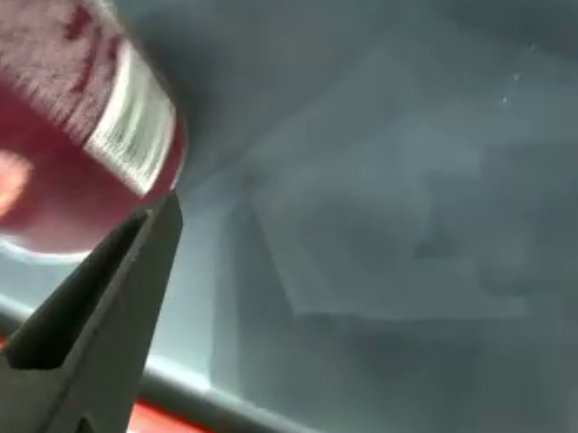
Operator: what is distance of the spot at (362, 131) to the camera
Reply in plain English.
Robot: In camera coordinates, the spot at (362, 131) has a depth of 0.160 meters.
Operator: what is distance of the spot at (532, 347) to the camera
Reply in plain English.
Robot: In camera coordinates, the spot at (532, 347) has a depth of 0.137 meters.
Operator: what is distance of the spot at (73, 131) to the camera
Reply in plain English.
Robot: In camera coordinates, the spot at (73, 131) has a depth of 0.118 meters.
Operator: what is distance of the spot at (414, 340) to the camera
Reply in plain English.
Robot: In camera coordinates, the spot at (414, 340) has a depth of 0.140 meters.
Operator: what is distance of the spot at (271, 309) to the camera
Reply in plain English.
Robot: In camera coordinates, the spot at (271, 309) has a depth of 0.146 meters.
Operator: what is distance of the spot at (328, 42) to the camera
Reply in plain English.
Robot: In camera coordinates, the spot at (328, 42) has a depth of 0.170 meters.
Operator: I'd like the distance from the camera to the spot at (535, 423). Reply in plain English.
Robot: The spot at (535, 423) lies at roughly 0.131 meters from the camera.
